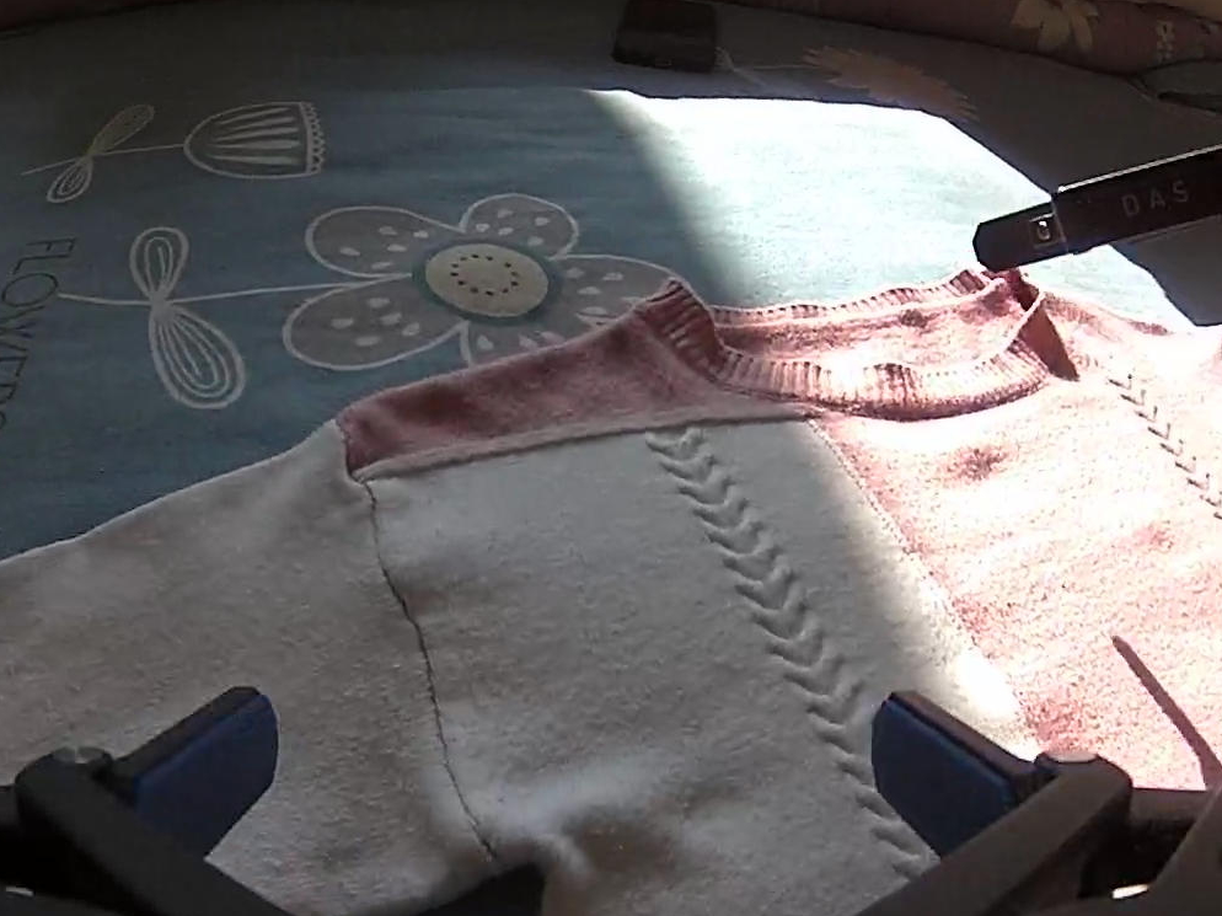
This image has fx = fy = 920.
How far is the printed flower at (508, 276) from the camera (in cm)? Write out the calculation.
Actual size ≈ 15.3 cm
Endpoints: (323, 292), (655, 265)
Size in pixels = √((655 − 323)² + (292 − 265)²) = 333 px
Depth = focal length × actual size / size in pixels = 920 × 15.3 / 333 = 42.3 cm
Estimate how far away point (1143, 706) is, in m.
0.258
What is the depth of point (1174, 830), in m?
0.080
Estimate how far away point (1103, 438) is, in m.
0.362
